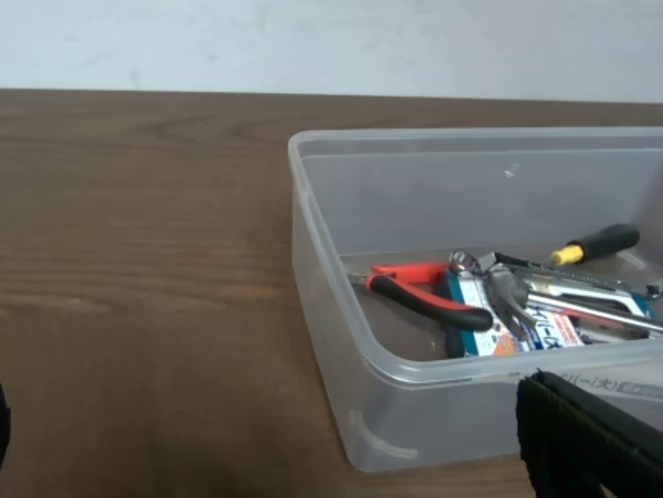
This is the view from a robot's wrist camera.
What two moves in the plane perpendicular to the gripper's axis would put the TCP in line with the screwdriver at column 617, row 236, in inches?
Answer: 10.4 in right and 4.2 in down.
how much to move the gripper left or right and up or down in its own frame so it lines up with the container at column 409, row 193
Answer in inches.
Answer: 3.6 in right and 2.5 in down.
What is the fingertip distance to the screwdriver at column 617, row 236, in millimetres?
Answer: 394 mm.
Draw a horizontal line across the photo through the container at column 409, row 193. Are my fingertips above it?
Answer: No.
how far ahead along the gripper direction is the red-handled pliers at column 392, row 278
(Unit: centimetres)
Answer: 22.7 cm.
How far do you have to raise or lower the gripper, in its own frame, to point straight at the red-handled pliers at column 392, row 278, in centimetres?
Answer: 11.7 cm down.
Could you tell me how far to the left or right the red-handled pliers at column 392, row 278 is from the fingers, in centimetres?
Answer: 7.9 cm right.
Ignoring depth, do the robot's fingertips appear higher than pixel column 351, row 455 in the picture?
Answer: Yes.
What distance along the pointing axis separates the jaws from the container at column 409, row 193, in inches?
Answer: 10.0 in.
